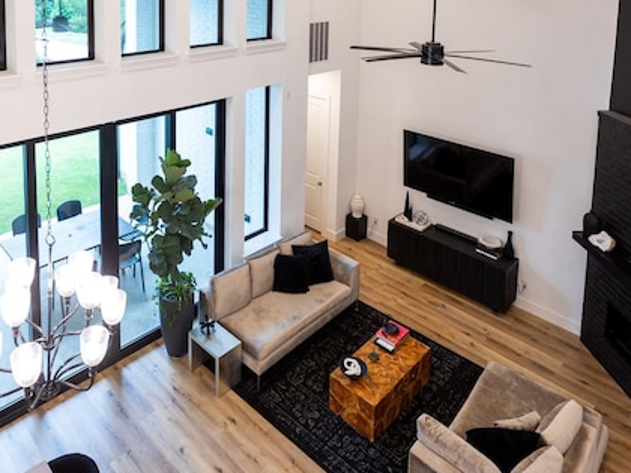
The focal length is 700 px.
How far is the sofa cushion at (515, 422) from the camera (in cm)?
533.2
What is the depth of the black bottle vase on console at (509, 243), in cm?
816.4
